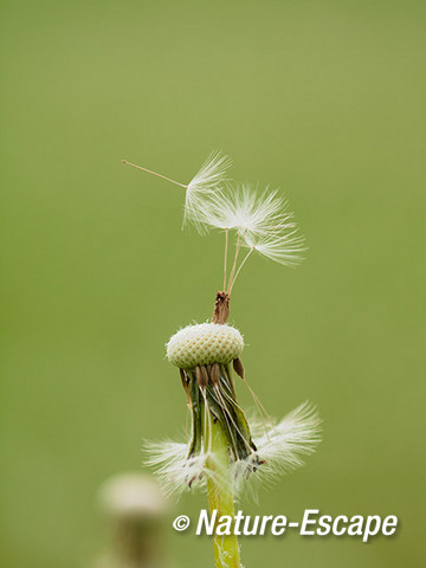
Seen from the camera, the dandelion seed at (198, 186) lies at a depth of 5.2 inches.
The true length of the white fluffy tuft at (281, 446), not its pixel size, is 0.5 inches.
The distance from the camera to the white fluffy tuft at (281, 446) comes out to 4.9 inches.
